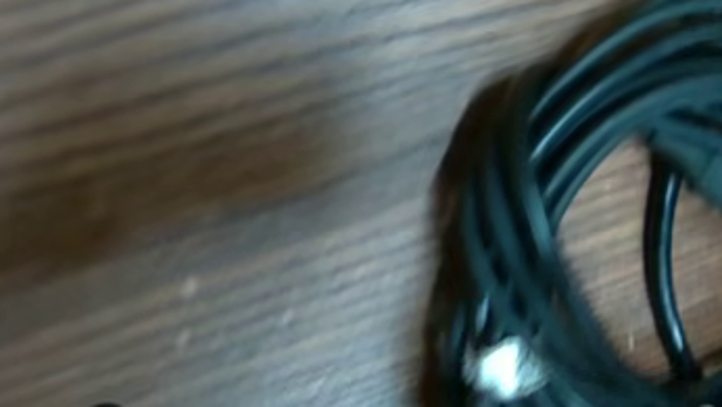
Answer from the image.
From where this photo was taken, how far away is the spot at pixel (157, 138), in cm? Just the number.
13
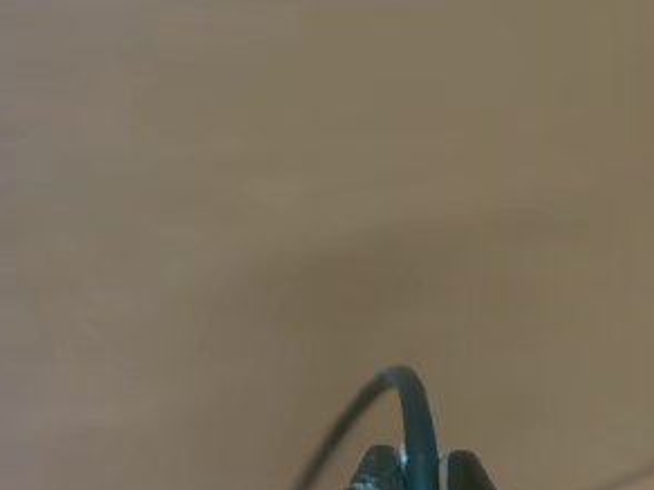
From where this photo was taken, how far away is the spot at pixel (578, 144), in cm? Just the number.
24
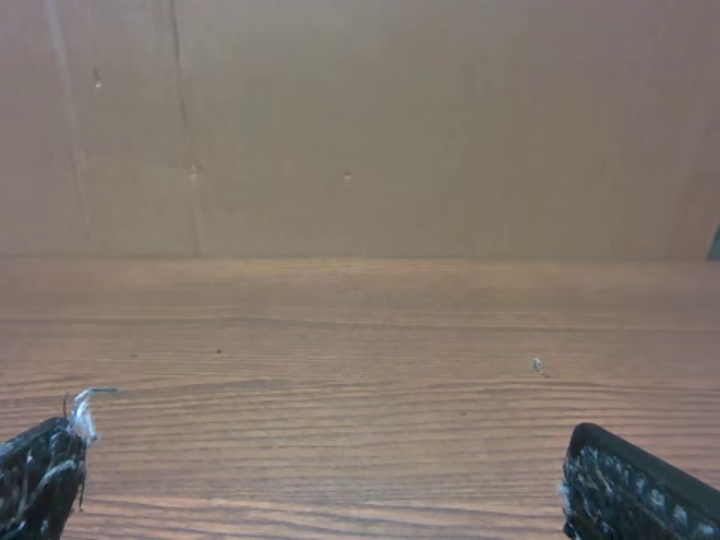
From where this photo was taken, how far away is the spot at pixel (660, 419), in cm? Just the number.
38
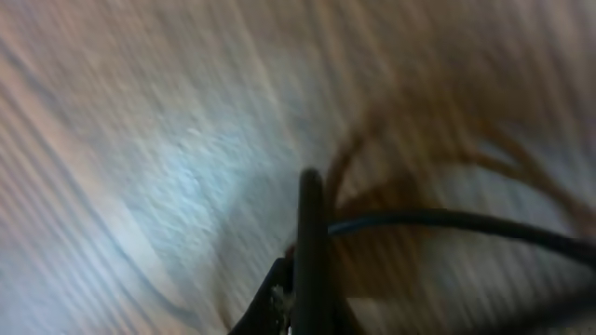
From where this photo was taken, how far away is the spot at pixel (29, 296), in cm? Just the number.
13
